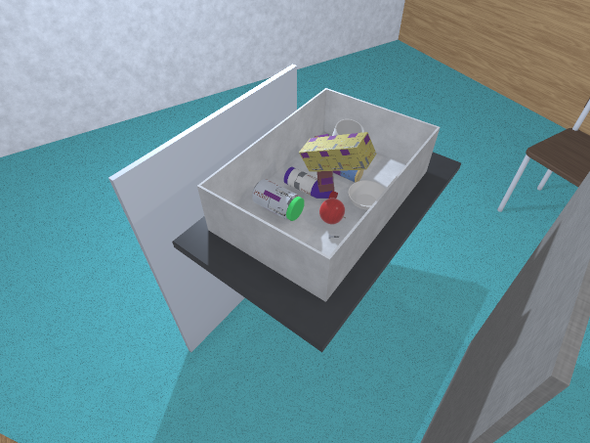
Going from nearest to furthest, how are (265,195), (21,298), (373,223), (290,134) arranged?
(373,223) → (265,195) → (290,134) → (21,298)

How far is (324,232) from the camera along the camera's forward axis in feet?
3.66

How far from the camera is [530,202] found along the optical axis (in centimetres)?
252.5

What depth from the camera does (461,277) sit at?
7.040ft

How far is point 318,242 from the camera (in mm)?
1090

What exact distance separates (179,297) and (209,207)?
0.69m

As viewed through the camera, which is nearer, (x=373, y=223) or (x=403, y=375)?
(x=373, y=223)

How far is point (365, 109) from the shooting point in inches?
50.28

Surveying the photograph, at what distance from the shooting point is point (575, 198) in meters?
1.09

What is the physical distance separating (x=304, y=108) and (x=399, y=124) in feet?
0.99

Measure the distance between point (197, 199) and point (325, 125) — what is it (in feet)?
1.73

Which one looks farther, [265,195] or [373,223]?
[265,195]

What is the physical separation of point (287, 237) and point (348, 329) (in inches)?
47.12

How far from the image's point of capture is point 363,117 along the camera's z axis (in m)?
1.30

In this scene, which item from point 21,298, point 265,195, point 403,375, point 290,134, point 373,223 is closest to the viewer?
point 373,223

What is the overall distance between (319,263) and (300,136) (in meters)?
0.58

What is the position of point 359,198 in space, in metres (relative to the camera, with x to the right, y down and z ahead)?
(0.197, -0.072, 1.201)

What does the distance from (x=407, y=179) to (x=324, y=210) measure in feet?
0.83

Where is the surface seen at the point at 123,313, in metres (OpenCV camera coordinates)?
(-0.874, 0.468, 2.009)

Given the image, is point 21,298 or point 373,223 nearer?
point 373,223

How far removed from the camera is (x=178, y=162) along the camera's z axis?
124.4cm

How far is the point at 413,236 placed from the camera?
2345mm

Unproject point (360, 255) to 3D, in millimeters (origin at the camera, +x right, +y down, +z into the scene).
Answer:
(176, 91, 1055)
